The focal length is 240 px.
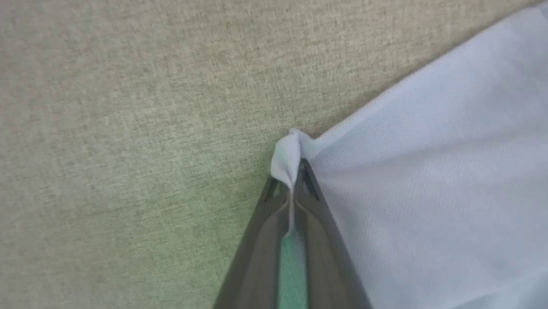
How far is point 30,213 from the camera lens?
10.4cm

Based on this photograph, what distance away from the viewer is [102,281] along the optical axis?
0.113 m

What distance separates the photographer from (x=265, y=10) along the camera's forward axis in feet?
0.275

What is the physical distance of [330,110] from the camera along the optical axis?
0.093 meters

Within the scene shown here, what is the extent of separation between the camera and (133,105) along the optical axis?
0.302 feet

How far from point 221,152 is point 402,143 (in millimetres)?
76

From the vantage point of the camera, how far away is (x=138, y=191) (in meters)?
0.101

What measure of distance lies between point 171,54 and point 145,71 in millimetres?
12

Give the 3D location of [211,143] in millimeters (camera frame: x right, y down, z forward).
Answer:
(-25, -5, 96)

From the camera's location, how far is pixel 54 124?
9.4 cm

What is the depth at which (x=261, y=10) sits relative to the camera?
0.084m

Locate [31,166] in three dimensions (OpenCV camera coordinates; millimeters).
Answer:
(-101, 5, 99)

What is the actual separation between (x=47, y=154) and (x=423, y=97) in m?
0.156

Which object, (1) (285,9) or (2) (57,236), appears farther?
(2) (57,236)

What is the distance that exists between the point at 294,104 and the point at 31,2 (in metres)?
0.104

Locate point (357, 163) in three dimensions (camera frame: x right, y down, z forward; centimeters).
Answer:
(3.6, 0.4, 10.2)

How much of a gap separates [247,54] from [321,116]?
3.6 centimetres

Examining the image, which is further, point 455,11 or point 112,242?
point 112,242

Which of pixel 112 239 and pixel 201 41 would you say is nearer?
pixel 201 41

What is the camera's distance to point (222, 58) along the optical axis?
8.8cm

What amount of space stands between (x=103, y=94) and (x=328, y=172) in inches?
3.69
